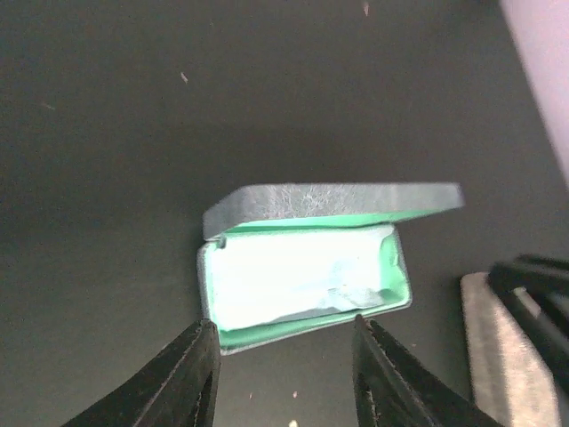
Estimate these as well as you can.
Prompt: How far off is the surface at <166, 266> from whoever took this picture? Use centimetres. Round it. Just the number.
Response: 21

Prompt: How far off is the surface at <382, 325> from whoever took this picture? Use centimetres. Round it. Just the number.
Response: 28

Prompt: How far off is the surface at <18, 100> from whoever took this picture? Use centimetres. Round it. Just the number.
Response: 19

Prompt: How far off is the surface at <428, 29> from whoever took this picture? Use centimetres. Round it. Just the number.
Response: 41

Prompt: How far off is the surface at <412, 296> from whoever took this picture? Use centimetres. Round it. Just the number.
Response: 30

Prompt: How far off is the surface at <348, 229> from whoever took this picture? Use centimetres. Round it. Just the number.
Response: 27

